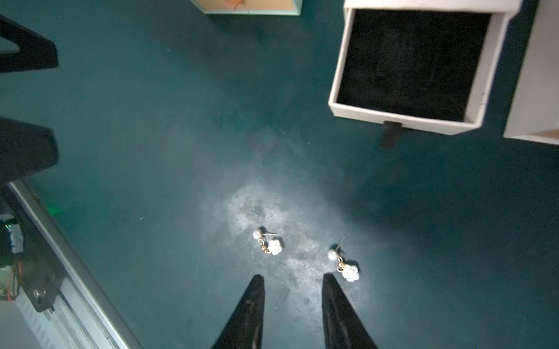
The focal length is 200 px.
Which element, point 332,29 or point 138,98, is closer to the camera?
point 332,29

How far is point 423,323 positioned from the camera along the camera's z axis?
5.48 inches

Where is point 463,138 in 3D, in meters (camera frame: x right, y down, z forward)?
(0.120, -0.022, 0.130)

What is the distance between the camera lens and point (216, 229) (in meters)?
0.194

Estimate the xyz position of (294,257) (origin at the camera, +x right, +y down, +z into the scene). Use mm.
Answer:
(13, 64, 169)

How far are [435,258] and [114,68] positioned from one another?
0.355 metres

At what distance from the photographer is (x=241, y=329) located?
2.49 inches

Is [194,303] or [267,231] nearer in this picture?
[267,231]

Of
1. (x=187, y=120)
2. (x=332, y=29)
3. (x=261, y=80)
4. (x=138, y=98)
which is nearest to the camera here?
(x=332, y=29)

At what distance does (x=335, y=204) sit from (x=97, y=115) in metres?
0.292

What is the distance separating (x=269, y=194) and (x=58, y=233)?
306 millimetres

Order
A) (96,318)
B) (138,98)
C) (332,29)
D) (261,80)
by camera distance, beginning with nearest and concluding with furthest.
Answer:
(332,29) → (261,80) → (138,98) → (96,318)

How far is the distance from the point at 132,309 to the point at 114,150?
17.2cm

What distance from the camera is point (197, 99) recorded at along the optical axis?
0.199 m

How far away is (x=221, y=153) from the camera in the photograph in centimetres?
19.1

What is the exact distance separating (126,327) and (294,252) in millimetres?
227

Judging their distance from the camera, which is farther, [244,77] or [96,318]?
[96,318]

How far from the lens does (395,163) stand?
5.64 inches

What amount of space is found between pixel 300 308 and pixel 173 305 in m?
0.139

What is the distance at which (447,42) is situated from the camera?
114 millimetres

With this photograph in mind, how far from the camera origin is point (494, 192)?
0.409 feet

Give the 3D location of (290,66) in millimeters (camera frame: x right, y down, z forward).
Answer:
(9, -83, 167)

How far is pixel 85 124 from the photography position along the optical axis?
25.7 cm
